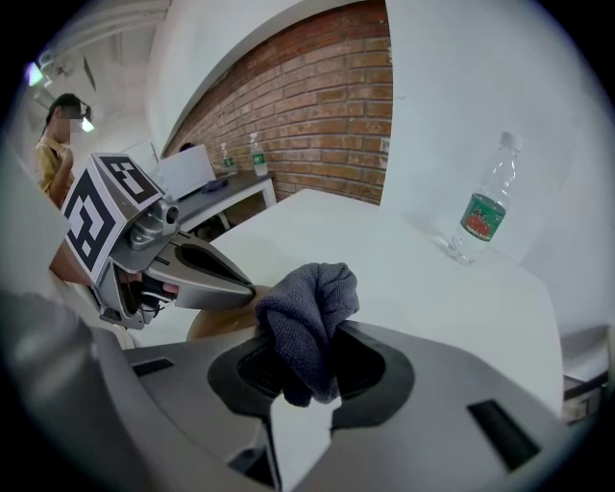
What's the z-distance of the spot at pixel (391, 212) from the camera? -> about 32.7cm
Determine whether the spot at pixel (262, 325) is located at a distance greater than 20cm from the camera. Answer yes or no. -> no
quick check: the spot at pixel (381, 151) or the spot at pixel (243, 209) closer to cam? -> the spot at pixel (381, 151)
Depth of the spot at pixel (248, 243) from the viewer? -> about 28.4cm
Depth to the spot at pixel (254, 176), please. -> about 75.6cm
